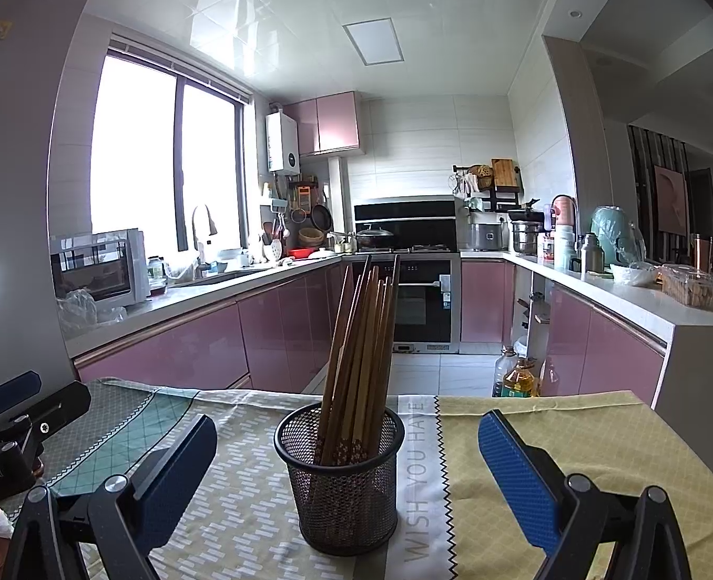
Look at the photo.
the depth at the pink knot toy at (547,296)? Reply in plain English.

I don't see the pink knot toy anywhere in the frame.

Work out which of the patterned tablecloth at (554,436) and the spot at pixel (311,87) is closer to the camera. Reply in plain English.

Between the patterned tablecloth at (554,436) and the spot at pixel (311,87), the one more in the foreground is the patterned tablecloth at (554,436).

Estimate the true distance between the spot at pixel (211,405) and the spot at pixel (409,411). Reply in plain English.

The estimated distance from the spot at pixel (409,411) to the spot at pixel (211,405) is 27.1 cm.

Checking: how far is the spot at pixel (455,157) from my camera right now? Reply in plain English.

The camera sees the spot at pixel (455,157) at a depth of 262.3 cm.

